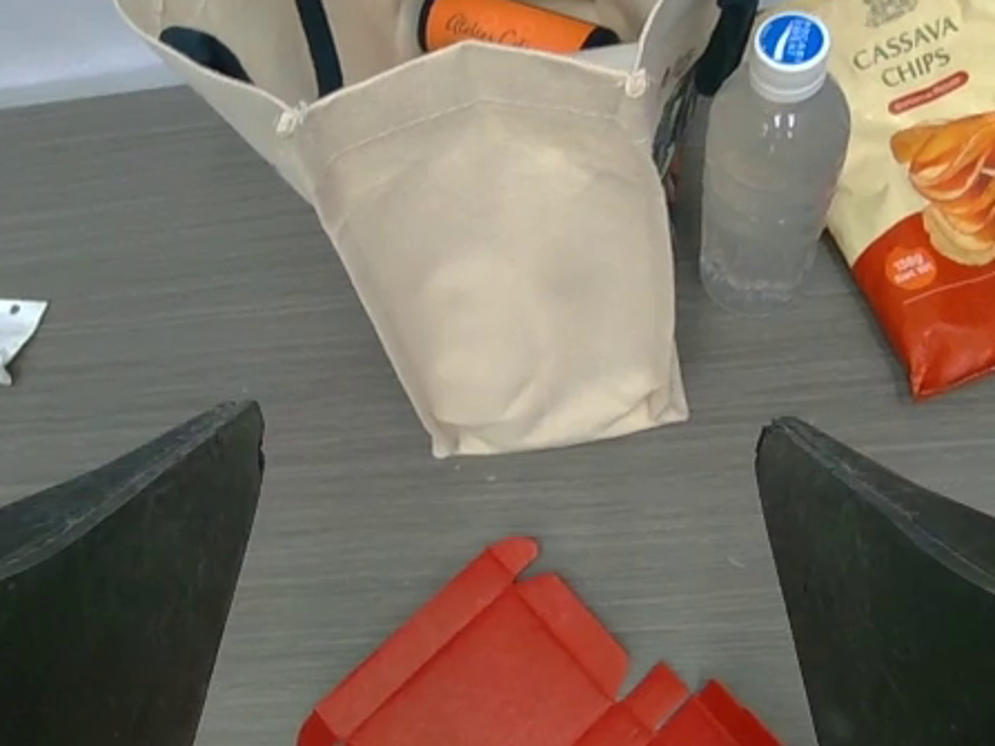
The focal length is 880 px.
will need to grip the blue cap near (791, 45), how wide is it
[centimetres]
Close to 2.7 cm.
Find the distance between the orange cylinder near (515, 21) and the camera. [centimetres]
58.0 cm, roughly.
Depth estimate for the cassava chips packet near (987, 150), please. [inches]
It's roughly 19.7 in from the lens.
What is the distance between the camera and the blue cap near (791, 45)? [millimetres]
Estimated at 333 mm.
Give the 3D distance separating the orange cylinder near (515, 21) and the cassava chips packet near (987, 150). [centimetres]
It's about 30.2 cm.
